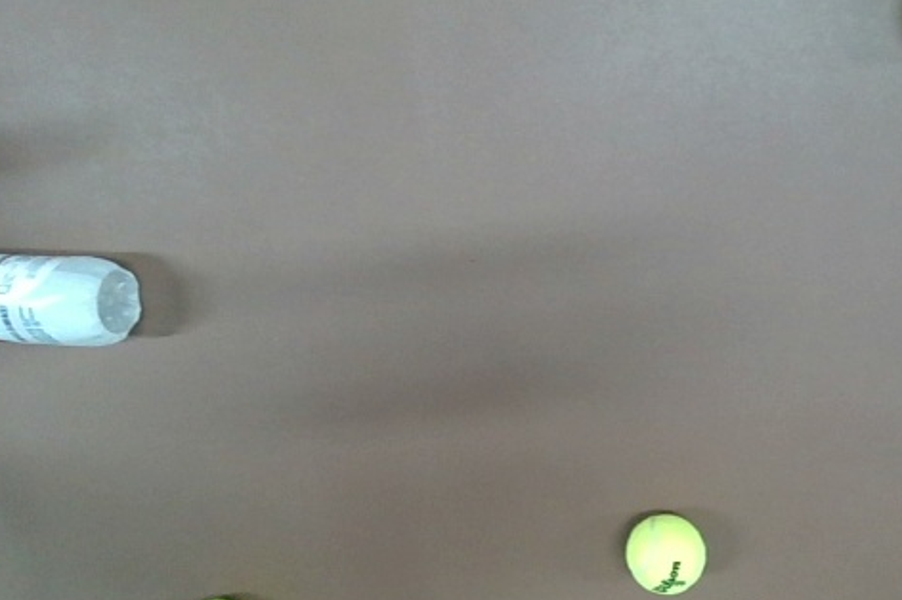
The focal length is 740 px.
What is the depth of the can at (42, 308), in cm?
59.7
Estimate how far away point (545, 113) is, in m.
0.574
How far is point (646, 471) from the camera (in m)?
0.663
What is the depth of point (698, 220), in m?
0.591
